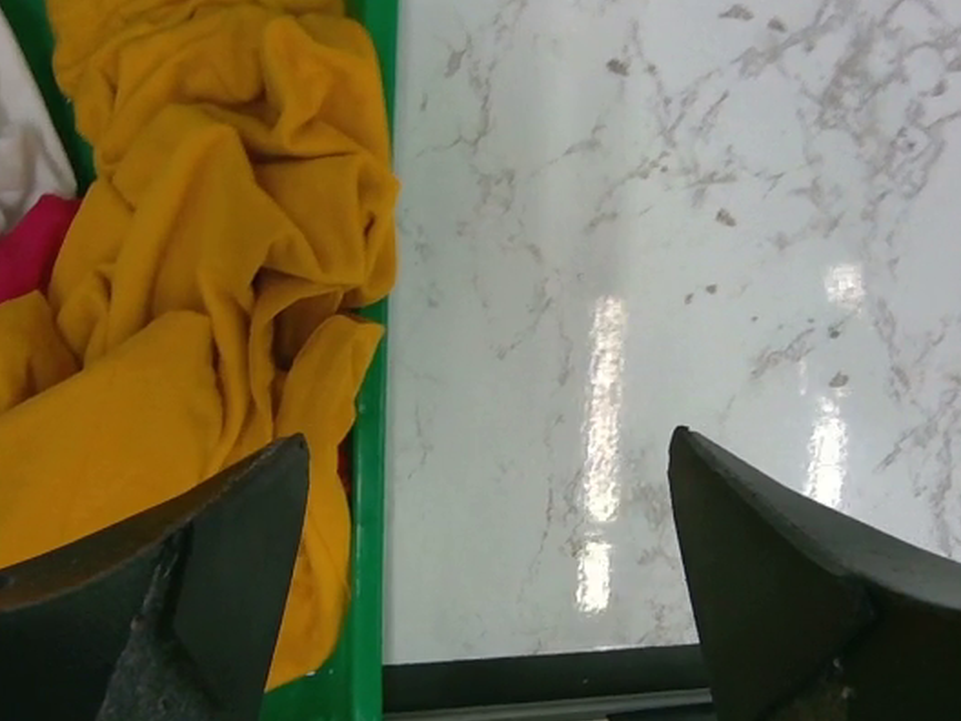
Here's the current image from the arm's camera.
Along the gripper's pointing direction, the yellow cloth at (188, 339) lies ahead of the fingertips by 5.5cm.
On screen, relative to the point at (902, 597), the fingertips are higher.
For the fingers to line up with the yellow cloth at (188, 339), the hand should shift 8.7cm to the left.
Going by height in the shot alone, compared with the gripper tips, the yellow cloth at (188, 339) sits higher.
